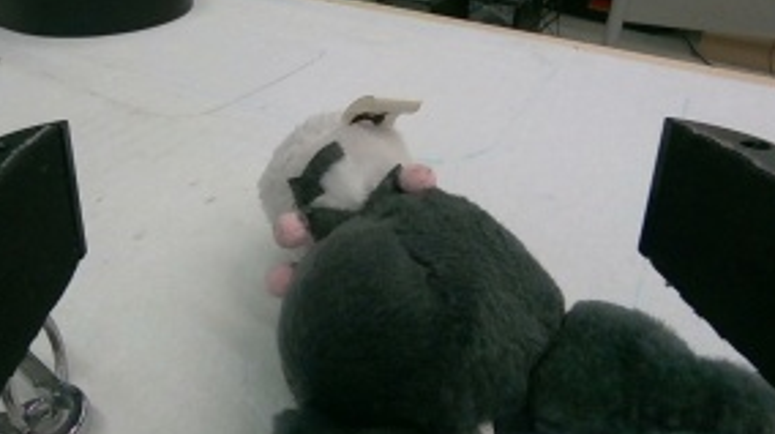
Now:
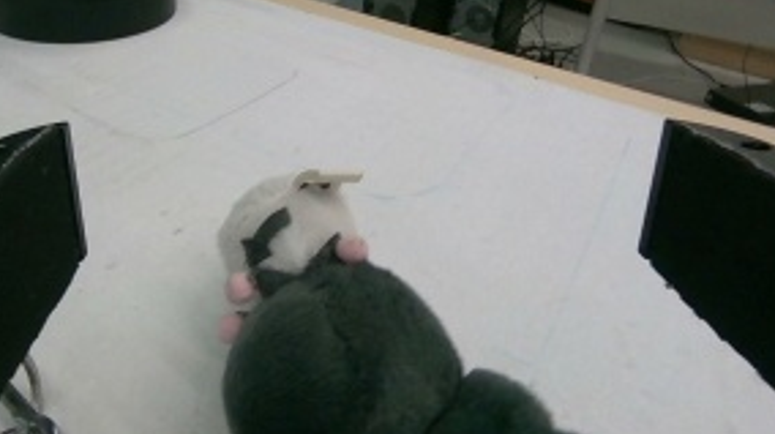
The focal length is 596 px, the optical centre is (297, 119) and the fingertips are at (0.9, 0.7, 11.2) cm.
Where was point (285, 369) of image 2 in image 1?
[356, 302]
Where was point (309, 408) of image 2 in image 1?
[391, 343]
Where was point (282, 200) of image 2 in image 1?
[331, 135]
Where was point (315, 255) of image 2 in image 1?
[375, 188]
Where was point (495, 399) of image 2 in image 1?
[614, 329]
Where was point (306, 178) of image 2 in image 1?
[360, 107]
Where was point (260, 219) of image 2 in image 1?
[308, 156]
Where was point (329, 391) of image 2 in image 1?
[413, 322]
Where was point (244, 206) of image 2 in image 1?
[287, 147]
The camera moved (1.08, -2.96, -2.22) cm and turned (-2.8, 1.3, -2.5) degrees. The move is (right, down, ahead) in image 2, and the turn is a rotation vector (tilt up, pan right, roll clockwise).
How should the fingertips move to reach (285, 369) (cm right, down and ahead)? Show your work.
Same point in image 1: (356, 302)
Lens distortion: small
Without the rotation = (356, 302) rotated by (2.8, -1.3, 2.5) degrees = (334, 272)
Parallax in y = 272 - 369 = -97 px
Pixels from centre = 272 - 119 = 153 px
Depth = (focal length * move down - pixels from centre * move ahead) / parallax = (596 * (-2.96) - 153 * (-2.22)) / (-97) = (-1764.16 - (-339.66)) / (-97) = -1424.5 / (-97) = 14.7 cm
Right of the camera = (x - centre x) * depth / focal length = (285 - 297) * 14.7 / 596 = -0.3 cm
Down from the camera = (y - centre y) * depth / focal length = (369 - 119) * 14.7 / 596 = 6.2 cm
From the fingertips = (right, down, depth) - fingertips = (-0.3, 6.2, 14.7) - (0.9, 0.7, 11.2) = (-1.2, 5.5, 3.5) cm
If I closed now, would that point be between the fingertips? no
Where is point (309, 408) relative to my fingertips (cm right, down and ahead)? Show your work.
Same point in image 1: (391, 343)
Lens distortion: small
Without the rotation = (391, 343) rotated by (2.8, -1.3, 2.5) degrees = (367, 313)
Parallax in y = 313 - 408 = -95 px
Pixels from centre = 313 - 119 = 194 px
Depth = (focal length * move down - pixels from centre * move ahead) / parallax = (596 * (-2.96) - 194 * (-2.22)) / (-95) = (-1764.16 - (-430.68)) / (-95) = -1333.48 / (-95) = 14.0 cm
Right of the camera = (x - centre x) * depth / focal length = (309 - 297) * 14.0 / 596 = 0.3 cm
Down from the camera = (y - centre y) * depth / focal length = (408 - 119) * 14.0 / 596 = 6.8 cm
From the fingertips = (right, down, depth) - fingertips = (0.3, 6.8, 14.0) - (0.9, 0.7, 11.2) = (-0.6, 6.1, 2.8) cm
If I closed now, would that point be between the fingertips? no
